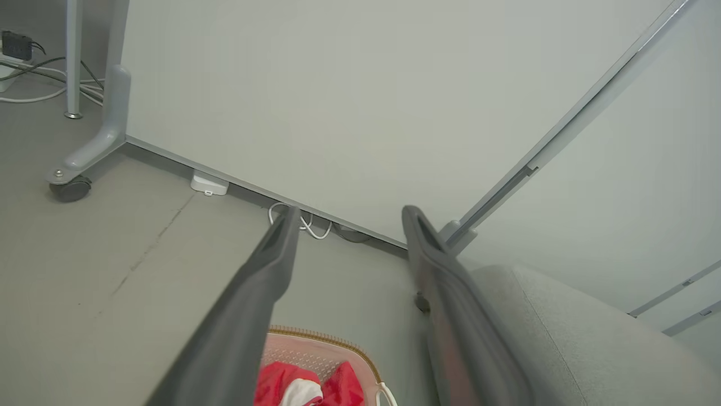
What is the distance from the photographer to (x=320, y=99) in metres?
0.631

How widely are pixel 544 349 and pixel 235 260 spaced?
2.117ft

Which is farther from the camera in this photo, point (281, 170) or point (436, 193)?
point (436, 193)

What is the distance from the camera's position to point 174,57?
0.562m

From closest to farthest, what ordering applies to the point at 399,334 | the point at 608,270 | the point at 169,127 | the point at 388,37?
the point at 388,37 < the point at 169,127 < the point at 399,334 < the point at 608,270

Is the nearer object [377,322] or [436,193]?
[377,322]

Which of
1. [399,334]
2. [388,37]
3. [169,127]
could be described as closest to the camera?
[388,37]

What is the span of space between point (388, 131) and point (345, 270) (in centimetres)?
41.6

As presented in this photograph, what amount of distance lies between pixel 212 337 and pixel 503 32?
71.1cm

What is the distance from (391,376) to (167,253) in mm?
570

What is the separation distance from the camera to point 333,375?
1.500ft

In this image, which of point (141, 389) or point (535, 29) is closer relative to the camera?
point (141, 389)

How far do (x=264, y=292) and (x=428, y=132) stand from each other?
676mm

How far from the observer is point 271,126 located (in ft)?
2.172

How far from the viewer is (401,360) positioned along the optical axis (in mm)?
678

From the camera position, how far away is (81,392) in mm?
362

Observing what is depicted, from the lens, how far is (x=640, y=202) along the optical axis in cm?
85.6

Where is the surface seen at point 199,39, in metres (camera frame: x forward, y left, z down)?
(0.545, 0.328, -0.314)

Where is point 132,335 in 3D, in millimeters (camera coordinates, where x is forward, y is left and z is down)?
(444, 384, 237)

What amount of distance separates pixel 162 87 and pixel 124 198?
0.268 metres

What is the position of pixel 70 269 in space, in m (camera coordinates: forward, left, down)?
(0.463, 0.517, 0.134)

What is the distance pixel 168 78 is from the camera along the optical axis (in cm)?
58.5

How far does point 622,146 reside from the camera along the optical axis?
0.735m
